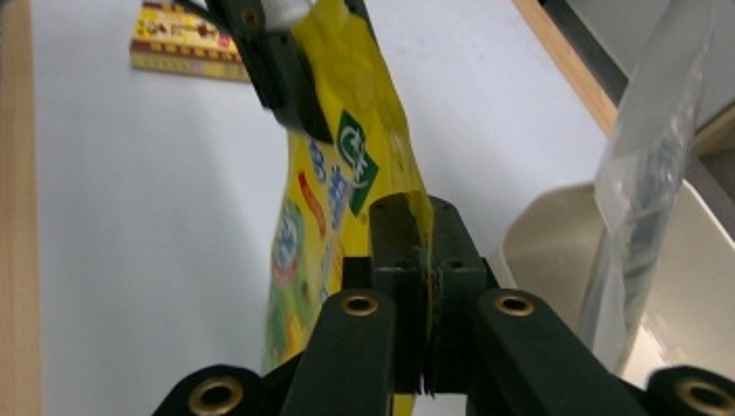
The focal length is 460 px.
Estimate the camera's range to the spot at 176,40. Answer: 0.365 meters
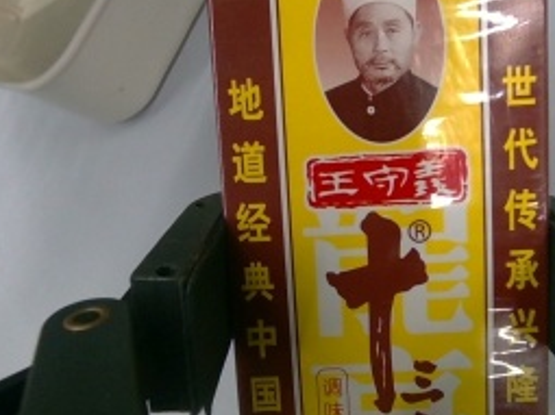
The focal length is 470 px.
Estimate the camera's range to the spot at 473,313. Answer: 0.075 meters
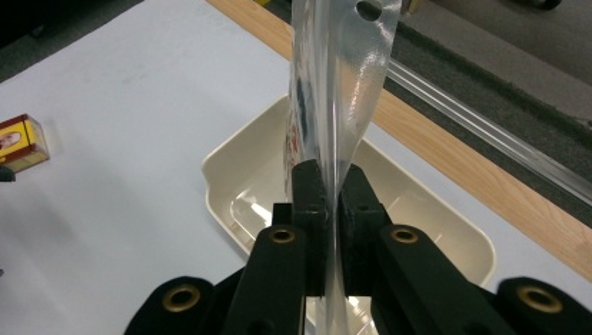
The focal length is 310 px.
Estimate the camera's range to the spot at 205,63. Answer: 0.439 meters
